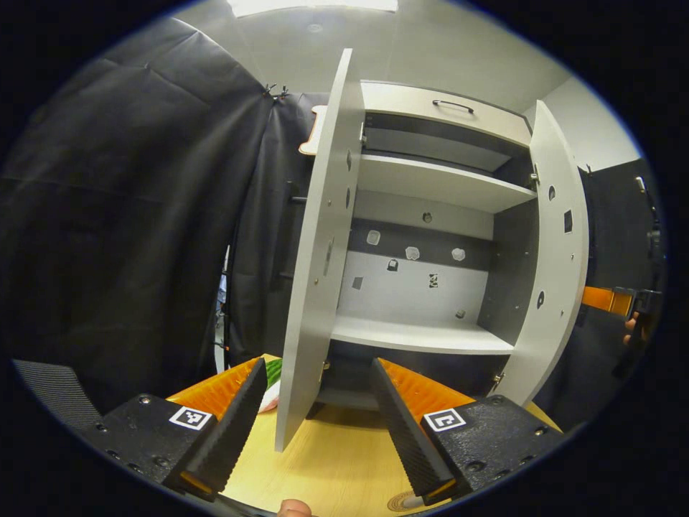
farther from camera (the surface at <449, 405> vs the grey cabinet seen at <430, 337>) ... the grey cabinet seen at <430, 337>
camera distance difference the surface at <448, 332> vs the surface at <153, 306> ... 5 inches
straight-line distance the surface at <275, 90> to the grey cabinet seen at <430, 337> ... 54 inches
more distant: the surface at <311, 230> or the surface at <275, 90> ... the surface at <275, 90>
